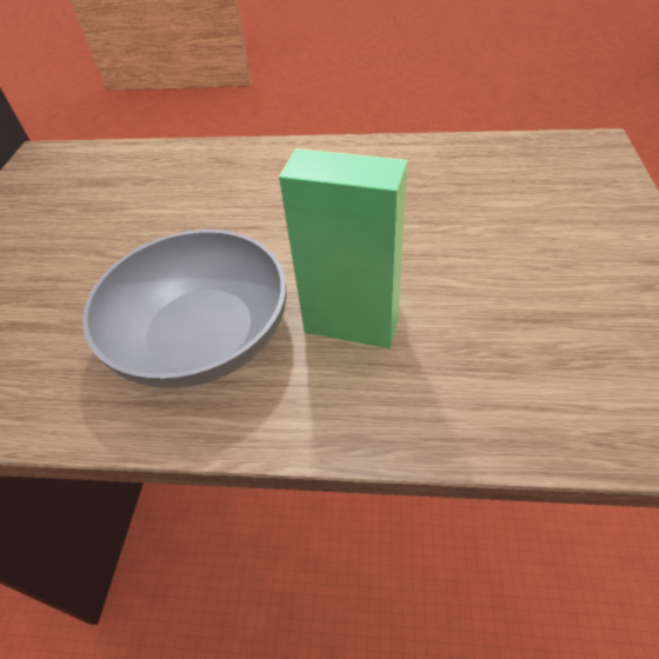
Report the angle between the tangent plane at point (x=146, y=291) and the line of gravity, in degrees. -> 52 degrees
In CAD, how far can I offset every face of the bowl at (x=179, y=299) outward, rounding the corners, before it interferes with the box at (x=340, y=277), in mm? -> 14 millimetres
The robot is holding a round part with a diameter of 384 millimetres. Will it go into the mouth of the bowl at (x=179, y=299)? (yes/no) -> No
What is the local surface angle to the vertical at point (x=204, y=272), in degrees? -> 56 degrees
